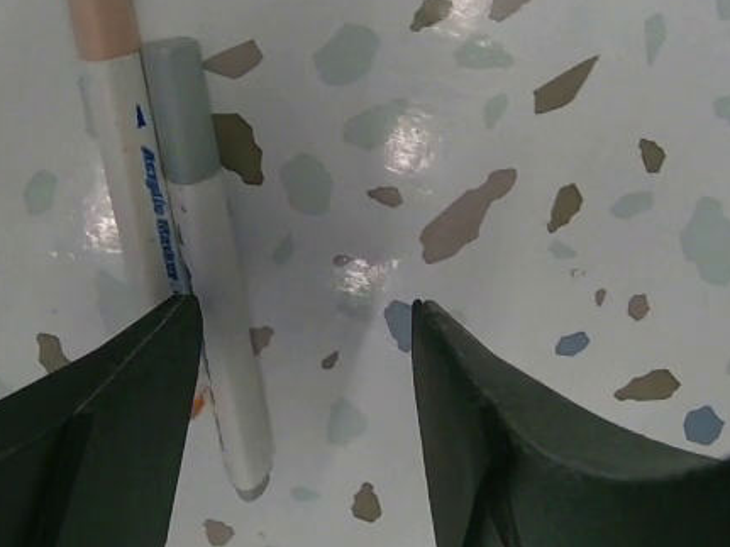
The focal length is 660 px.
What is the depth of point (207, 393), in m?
0.18
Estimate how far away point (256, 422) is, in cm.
17.5
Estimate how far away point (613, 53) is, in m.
0.16
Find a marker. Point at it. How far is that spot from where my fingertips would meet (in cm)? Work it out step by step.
Where the fingertips would meet: pixel (304, 311), depth ≈ 14.8 cm
Marker: pixel (173, 61), depth ≈ 14.0 cm
Ahead = object depth − fingertip depth = 14.0 − 14.8 = -0.8 cm
Right of the fingertips ≈ -2.7 cm
Down from the fingertips ≈ -5.4 cm
Distance = √(ahead² + right² + down²) = √((-0.8)² + (-2.7)² + (-5.4)²) = 6.1 cm
